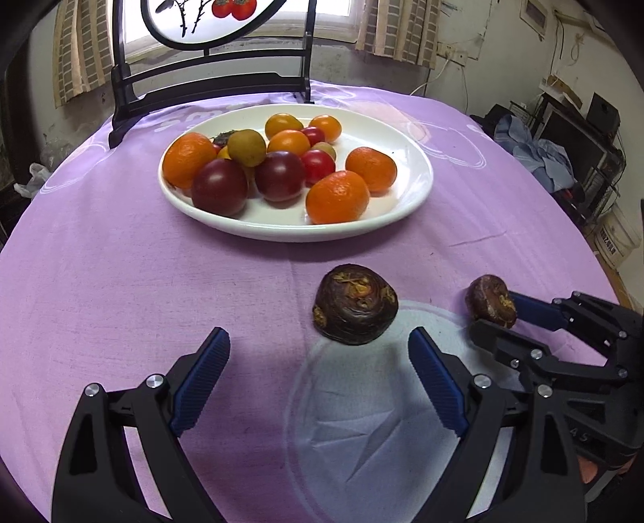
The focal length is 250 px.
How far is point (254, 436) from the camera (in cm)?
9.6
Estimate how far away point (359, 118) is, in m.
0.27
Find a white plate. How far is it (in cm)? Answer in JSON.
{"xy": [358, 133], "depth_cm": 27.2}
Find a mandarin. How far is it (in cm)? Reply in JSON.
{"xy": [376, 167], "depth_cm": 18.1}
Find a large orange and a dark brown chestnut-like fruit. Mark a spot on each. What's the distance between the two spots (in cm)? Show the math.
Large orange: at (338, 198), depth ~ 14.6 cm
Dark brown chestnut-like fruit: at (356, 305), depth ~ 12.1 cm
Difference in the image plane ~ 6.1 cm
Depth difference = 14.6 - 12.1 = 2.5 cm
Straight-line distance = sqrt(difference in the image plane**2 + depth difference**2) = sqrt(6.1**2 + 2.5**2) = 6.6 cm
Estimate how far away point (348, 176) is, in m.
0.15
